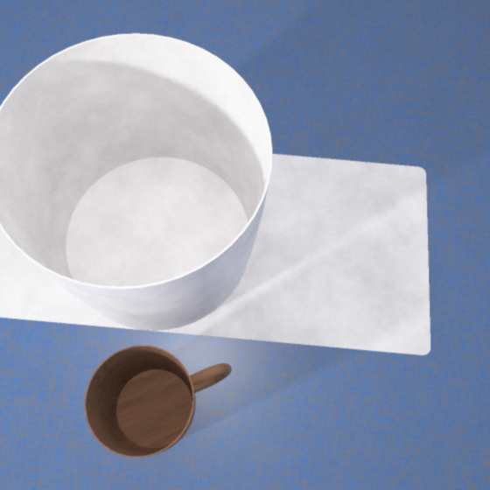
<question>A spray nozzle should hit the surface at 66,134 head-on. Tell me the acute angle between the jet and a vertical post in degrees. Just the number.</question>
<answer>87</answer>
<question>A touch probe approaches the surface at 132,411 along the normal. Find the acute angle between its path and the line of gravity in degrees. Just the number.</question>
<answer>0</answer>
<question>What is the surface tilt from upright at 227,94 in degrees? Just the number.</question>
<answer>1</answer>
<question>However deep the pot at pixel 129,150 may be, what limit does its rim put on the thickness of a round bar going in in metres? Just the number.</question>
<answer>0.237</answer>
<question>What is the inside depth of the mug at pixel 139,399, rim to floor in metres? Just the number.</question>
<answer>0.110</answer>
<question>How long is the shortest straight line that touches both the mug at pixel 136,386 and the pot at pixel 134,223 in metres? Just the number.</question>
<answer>0.029</answer>
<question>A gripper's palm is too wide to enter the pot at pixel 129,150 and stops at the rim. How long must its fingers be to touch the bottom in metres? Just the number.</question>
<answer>0.212</answer>
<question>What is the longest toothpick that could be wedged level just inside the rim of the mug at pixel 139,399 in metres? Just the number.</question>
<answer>0.094</answer>
